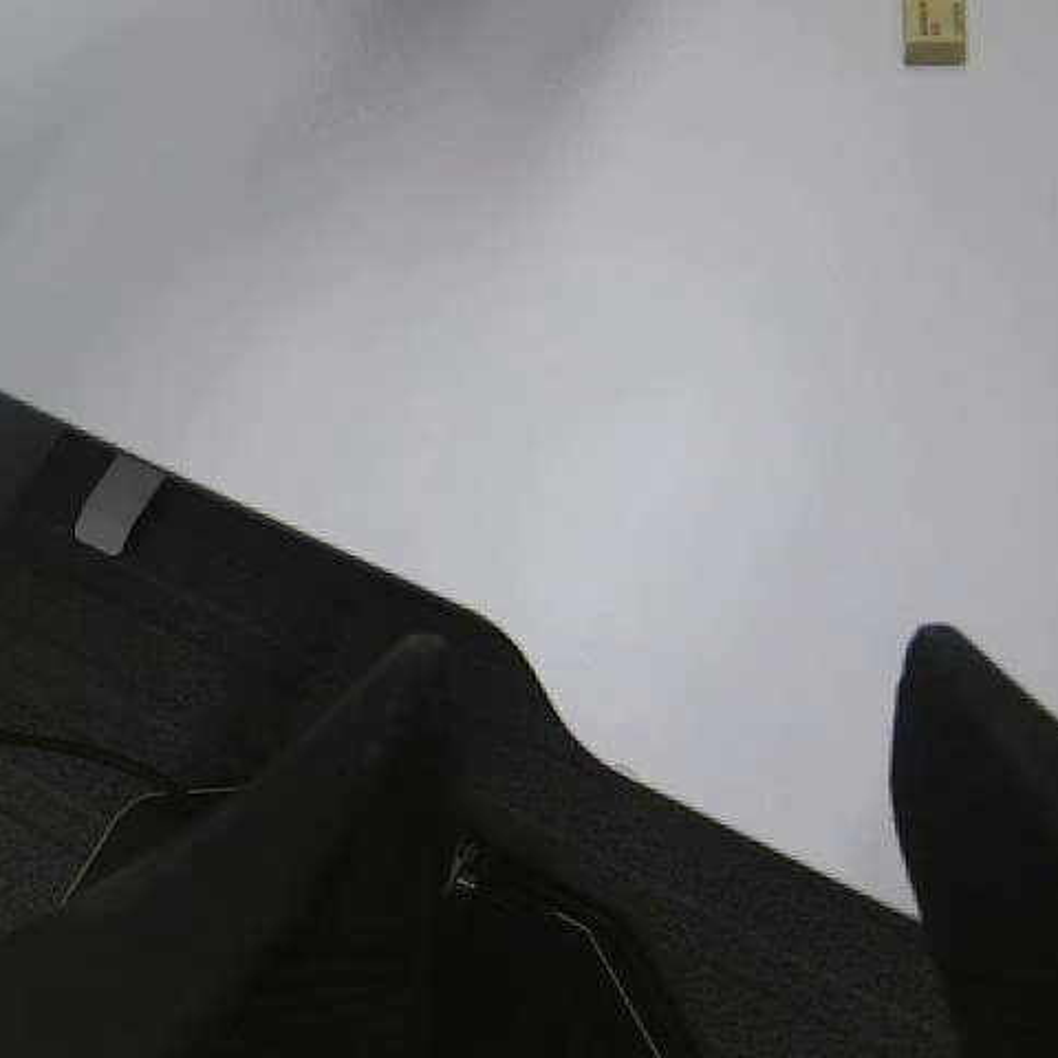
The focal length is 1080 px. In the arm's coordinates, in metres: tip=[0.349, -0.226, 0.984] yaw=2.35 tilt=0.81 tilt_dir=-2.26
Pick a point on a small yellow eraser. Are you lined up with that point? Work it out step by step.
Small yellow eraser: at (946, 42)
Where the gripper would land, going straight down: (744, 833)
Offset right in the picture ≈ 0.082 m
Offset up in the picture ≈ 0.270 m
Picture right, in the arm's axes = (cos(yaw), sin(yaw)) = (cos(2.35), sin(2.35)) = (-0.703, 0.711)
Picture up, in the arm's axes = (-sin(yaw), cos(yaw)) = (-0.711, -0.703)
Move = offset right × picture right + offset up × picture up = 0.082 × (-0.703, 0.711) + 0.270 × (-0.711, -0.703) = (-0.250, -0.132) m
Goal = tip + move = (0.349, -0.226) + (-0.250, -0.132) = (0.099, -0.358) m
Distance to move = √((-0.250)² + (-0.132)²) = 0.283 m
Lined up (within 0.02 m)? 0.283 ≥ 0.02, so no
